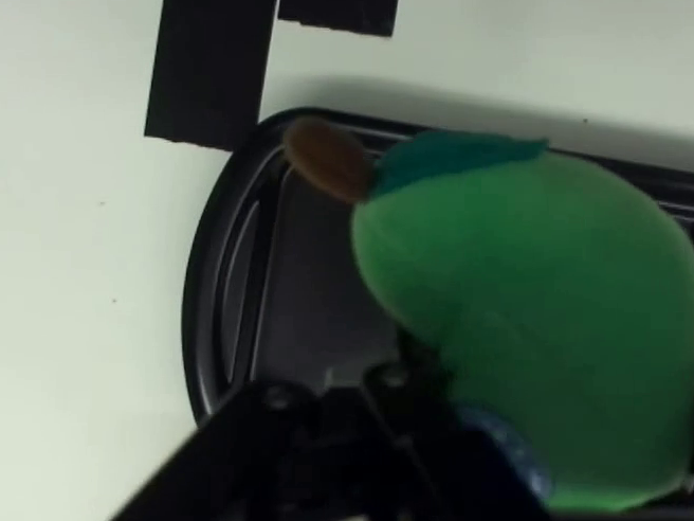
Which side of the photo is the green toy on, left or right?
Right.
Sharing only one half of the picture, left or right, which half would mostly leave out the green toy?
Left.
